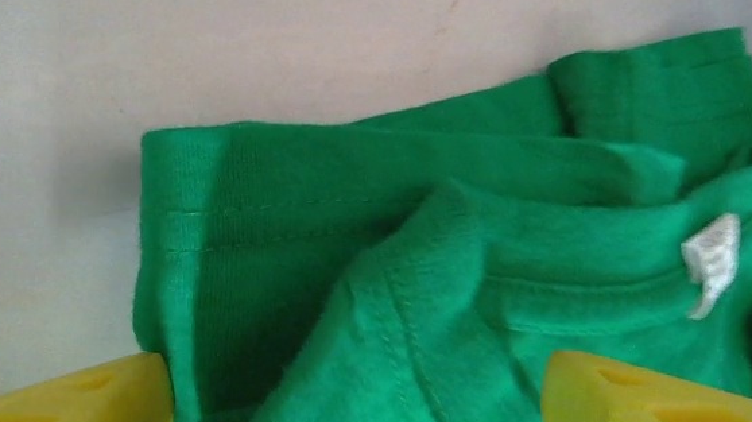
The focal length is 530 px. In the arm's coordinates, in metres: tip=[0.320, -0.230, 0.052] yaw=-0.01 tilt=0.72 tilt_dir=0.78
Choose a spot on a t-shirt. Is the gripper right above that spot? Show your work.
T-shirt: at (320, 224)
Going straight down, the gripper lands at: (356, 379)
Gap right in the image ≈ -0.002 m
Gap up in the image ≈ 0.028 m
Image right, in the arm's axes = (cos(yaw), sin(yaw)) = (cos(-0.01), sin(-0.01)) = (1.000, -0.010)
Image up, in the arm's axes = (-sin(yaw), cos(yaw)) = (0.010, 1.000)
Move = gap right × image right + gap up × image up = -0.002 × (1.000, -0.010) + 0.028 × (0.010, 1.000) = (-0.002, 0.028) m
Target = tip + move = (0.320, -0.230) + (-0.002, 0.028) = (0.318, -0.202) m
Distance to move = √((-0.002)² + 0.028²) = 0.028 m
Lined up (within 0.02 m)? 0.028 ≥ 0.02, so no
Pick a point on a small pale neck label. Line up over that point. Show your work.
Small pale neck label: at (710, 264)
Going straight down, the gripper lands at: (356, 379)
Gap right in the image ≈ 0.092 m
Gap up in the image ≈ 0.015 m
Image right, in the arm's axes = (cos(yaw), sin(yaw)) = (cos(-0.01), sin(-0.01)) = (1.000, -0.010)
Image up, in the arm's axes = (-sin(yaw), cos(yaw)) = (0.010, 1.000)
Move = gap right × image right + gap up × image up = 0.092 × (1.000, -0.010) + 0.015 × (0.010, 1.000) = (0.092, 0.014) m
Target = tip + move = (0.320, -0.230) + (0.092, 0.014) = (0.412, -0.216) m
Distance to move = √(0.092² + 0.014²) = 0.093 m
Lined up before the move (within 0.02 m)? 0.093 ≥ 0.02, so no
